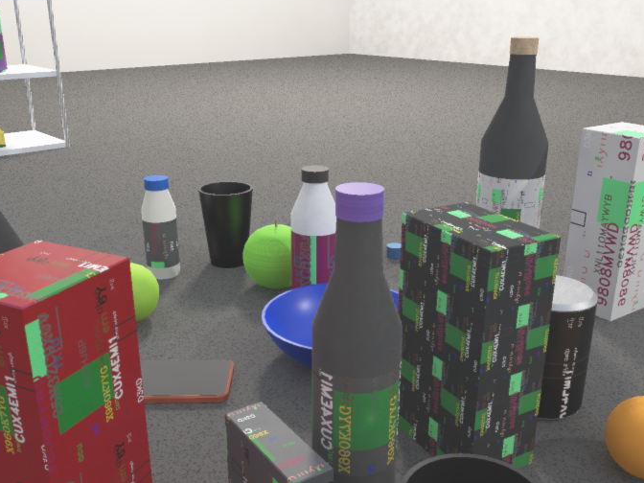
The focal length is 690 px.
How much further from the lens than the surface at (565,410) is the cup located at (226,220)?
around 12.5 inches
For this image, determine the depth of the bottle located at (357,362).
around 17.1 inches
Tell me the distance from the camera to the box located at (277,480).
around 16.4 inches
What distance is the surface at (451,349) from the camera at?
around 19.7 inches
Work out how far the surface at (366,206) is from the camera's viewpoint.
around 16.4 inches
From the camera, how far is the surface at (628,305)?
around 31.1 inches
